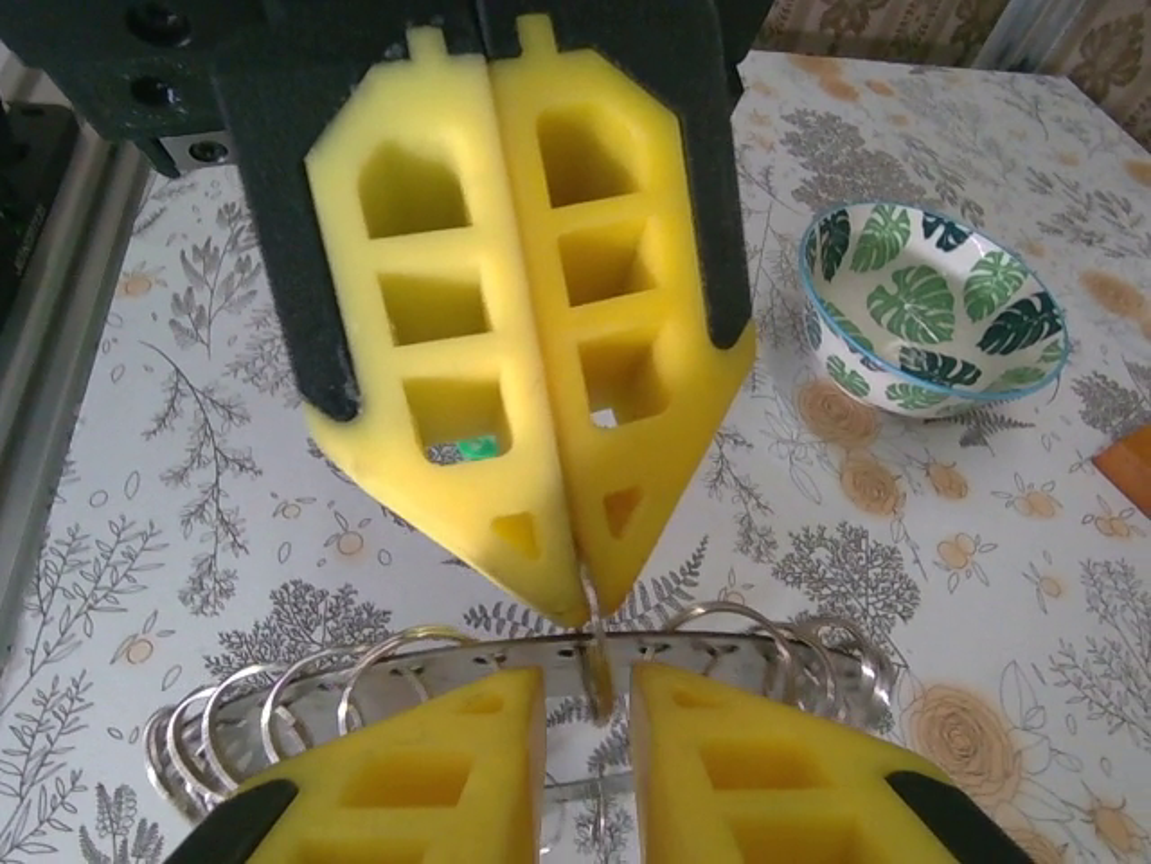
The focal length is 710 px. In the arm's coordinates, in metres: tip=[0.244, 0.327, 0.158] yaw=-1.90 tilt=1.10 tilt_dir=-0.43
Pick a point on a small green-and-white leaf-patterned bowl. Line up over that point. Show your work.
Small green-and-white leaf-patterned bowl: pixel (932, 323)
Where the gripper would land: (499, 848)
Offset right in the image ~ 0.205 m
Offset up in the image ~ 0.228 m
Image right, in the arm's axes = (cos(yaw), sin(yaw)) = (cos(-1.90), sin(-1.90)) = (-0.323, -0.946)
Image up, in the arm's axes = (-sin(yaw), cos(yaw)) = (0.946, -0.323)
Move = offset right * image right + offset up * image up = 0.205 * (-0.323, -0.946) + 0.228 * (0.946, -0.323) = (0.149, -0.268) m
Target = tip + move = (0.244, 0.327) + (0.149, -0.268) = (0.393, 0.059) m
Distance to move = sqrt(0.149**2 + (-0.268)**2) = 0.307 m
Lined up before the move (within 0.02 m)? 0.307 >= 0.02, so no
